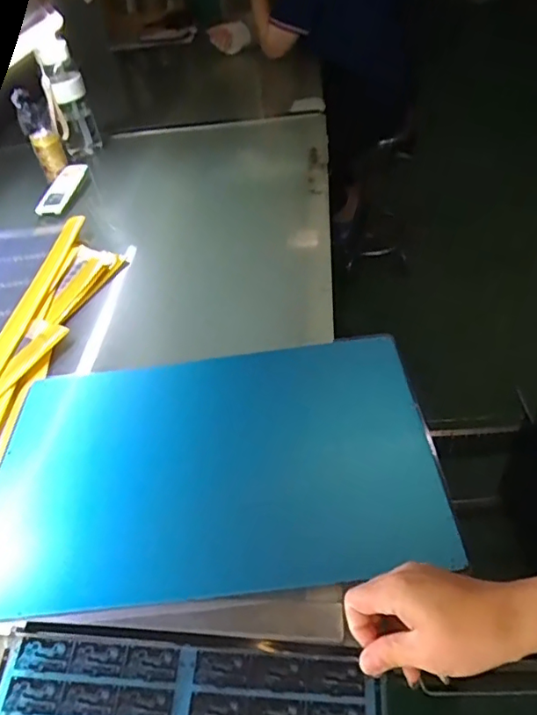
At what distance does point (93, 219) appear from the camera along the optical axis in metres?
1.22

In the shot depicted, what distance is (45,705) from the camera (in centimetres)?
39.9

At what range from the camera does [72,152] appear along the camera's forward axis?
110.0 centimetres

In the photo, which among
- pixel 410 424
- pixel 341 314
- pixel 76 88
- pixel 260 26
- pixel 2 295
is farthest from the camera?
pixel 341 314

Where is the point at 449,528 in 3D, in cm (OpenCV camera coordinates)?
(16.1, 15.2, 48.0)

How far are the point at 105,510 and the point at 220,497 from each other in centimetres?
11.5

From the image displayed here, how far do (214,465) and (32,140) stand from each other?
2.477 ft

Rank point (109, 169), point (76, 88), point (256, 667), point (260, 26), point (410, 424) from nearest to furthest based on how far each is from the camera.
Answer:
point (256, 667)
point (410, 424)
point (76, 88)
point (109, 169)
point (260, 26)

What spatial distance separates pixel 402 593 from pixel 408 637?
32mm

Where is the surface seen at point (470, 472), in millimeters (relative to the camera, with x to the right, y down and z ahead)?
(503, 285, 1343)

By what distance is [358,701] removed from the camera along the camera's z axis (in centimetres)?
38.9

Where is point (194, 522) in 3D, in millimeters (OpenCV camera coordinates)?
(-72, 161, 527)

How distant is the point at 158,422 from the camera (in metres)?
0.60

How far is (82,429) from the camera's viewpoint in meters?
0.60

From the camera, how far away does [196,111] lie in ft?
5.62

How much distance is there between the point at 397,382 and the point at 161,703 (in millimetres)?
369

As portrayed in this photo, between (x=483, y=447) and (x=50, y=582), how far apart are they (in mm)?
1064

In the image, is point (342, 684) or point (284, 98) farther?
point (284, 98)

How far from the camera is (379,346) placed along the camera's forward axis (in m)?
0.63

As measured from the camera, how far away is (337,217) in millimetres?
1934

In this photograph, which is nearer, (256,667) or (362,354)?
(256,667)

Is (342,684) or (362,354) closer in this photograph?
(342,684)
